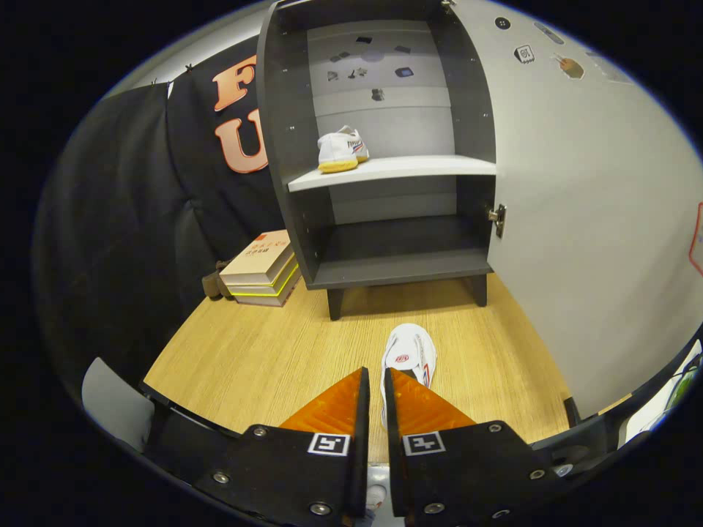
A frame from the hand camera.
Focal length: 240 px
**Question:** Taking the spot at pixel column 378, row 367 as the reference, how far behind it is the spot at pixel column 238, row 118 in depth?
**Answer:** 311 mm

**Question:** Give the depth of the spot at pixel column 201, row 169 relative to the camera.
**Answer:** 795 mm

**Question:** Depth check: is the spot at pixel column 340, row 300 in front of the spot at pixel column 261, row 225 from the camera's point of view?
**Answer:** yes

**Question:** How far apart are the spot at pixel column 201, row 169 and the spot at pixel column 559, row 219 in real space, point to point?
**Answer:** 1129 mm

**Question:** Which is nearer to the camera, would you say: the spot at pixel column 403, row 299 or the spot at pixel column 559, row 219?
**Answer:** the spot at pixel column 559, row 219

